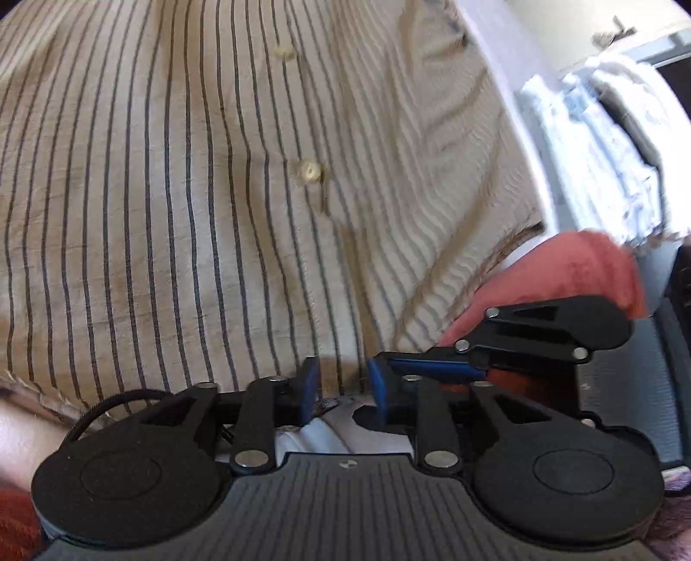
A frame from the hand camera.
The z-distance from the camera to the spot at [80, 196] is 12.2 centimeters.
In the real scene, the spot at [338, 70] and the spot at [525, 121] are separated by 36.8 centimeters, point to point.
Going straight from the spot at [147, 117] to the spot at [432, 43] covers 36.3 centimeters.
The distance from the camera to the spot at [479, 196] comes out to 29.6 centimeters.
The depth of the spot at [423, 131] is 26.6 centimeters.
